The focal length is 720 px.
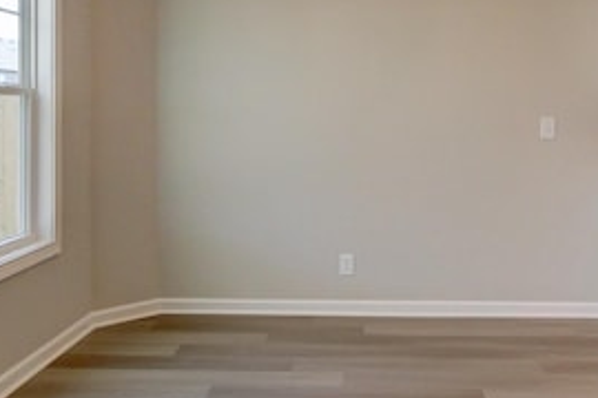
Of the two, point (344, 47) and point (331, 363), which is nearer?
point (331, 363)

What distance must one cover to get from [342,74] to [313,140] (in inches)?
17.2

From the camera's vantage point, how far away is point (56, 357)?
147 inches

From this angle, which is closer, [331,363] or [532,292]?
[331,363]

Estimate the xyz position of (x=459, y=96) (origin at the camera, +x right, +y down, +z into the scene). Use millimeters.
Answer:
(964, -621, 4194)

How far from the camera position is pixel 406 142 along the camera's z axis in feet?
14.0

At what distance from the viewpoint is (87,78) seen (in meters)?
4.04

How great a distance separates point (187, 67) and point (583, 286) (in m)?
2.72

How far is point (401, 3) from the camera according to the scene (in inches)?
164

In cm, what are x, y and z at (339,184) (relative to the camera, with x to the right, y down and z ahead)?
(25, -10, 433)

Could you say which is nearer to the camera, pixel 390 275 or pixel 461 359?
pixel 461 359

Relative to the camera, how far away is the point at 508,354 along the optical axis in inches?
144

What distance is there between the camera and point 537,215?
13.9 feet

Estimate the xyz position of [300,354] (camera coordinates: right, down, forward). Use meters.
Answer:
(0.01, 0.78, 3.71)

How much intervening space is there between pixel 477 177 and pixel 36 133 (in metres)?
2.46

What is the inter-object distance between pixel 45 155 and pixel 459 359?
2316mm

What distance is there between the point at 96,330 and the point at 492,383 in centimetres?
219

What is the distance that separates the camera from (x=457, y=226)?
14.1ft

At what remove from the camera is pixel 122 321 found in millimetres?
4305

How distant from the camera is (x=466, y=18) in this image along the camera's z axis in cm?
415

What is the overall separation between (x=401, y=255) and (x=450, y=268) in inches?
11.9
